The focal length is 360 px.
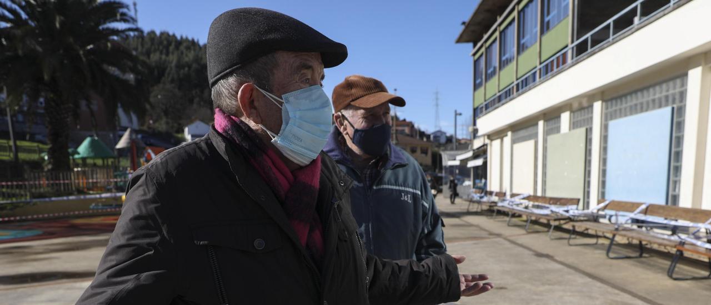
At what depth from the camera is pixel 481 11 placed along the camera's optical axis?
67.8ft

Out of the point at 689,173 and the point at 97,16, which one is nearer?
the point at 689,173

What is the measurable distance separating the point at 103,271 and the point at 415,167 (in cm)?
192

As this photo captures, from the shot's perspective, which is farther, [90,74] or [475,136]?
[475,136]

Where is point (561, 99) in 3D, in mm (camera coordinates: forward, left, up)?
(11109, -6329, 1610)

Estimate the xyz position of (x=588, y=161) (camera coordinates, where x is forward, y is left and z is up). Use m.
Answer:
(10.43, -6.71, -0.25)

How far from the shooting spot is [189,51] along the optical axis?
248ft

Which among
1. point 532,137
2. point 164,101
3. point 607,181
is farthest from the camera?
point 164,101

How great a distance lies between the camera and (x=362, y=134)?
2.41 metres

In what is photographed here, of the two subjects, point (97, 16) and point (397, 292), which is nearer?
point (397, 292)

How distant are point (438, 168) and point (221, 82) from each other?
59.2 m

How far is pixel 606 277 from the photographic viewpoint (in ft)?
17.4

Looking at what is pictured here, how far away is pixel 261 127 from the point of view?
1162 mm

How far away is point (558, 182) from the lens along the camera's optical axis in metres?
12.0

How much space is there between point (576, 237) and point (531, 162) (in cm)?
645

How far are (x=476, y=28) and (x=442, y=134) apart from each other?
15.6 meters

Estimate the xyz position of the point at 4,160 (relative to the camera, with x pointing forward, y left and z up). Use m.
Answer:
(13.06, 12.67, -0.29)

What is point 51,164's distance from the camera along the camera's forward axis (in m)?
13.5

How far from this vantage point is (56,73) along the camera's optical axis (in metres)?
11.9

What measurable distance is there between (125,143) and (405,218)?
17.4m

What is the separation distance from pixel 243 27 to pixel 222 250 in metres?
0.63

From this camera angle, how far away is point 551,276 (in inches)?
211

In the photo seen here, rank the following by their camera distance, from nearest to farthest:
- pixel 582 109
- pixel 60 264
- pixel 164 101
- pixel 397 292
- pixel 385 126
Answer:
pixel 397 292
pixel 385 126
pixel 60 264
pixel 582 109
pixel 164 101
